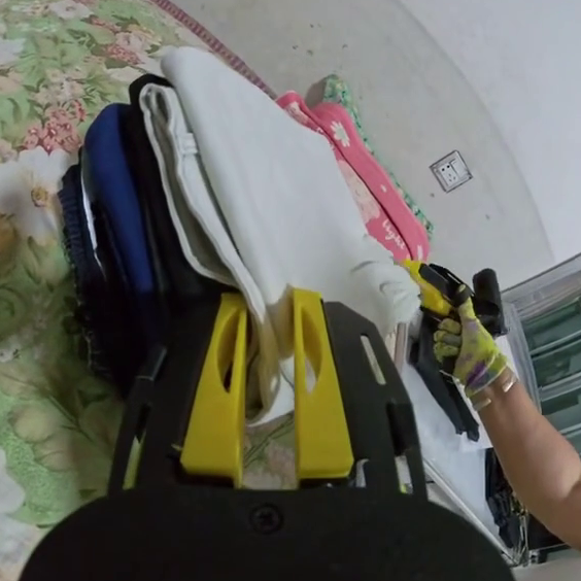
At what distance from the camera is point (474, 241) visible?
82.8 centimetres

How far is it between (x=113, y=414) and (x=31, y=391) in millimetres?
73

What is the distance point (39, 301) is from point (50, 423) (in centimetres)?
10.5

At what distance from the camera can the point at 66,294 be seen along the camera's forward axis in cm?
21.5

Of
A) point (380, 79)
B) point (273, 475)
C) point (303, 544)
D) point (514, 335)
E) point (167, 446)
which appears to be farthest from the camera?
point (514, 335)

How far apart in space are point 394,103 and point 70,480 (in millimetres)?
977

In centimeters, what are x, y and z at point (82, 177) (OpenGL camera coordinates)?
(-16.1, 8.9, -18.1)

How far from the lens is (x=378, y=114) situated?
0.723m

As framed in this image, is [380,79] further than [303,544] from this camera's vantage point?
Yes

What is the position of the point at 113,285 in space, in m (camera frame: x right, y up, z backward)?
(-0.127, 0.004, -0.185)

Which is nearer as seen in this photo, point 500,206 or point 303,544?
point 303,544

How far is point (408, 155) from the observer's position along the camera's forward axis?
0.762 metres

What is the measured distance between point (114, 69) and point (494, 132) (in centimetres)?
92.6

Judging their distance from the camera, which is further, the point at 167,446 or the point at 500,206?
the point at 500,206

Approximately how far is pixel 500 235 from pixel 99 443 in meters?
1.067

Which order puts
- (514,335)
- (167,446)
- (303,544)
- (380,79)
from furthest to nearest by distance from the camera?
(514,335) → (380,79) → (167,446) → (303,544)

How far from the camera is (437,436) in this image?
27.26 inches

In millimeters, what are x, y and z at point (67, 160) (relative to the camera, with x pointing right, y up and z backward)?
(-256, 152, -255)

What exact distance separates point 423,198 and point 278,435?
797 millimetres

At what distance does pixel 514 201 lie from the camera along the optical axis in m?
0.710

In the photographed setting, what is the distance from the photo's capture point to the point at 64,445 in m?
0.163

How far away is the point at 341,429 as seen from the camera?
0.070m

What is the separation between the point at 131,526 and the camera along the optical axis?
0.040m
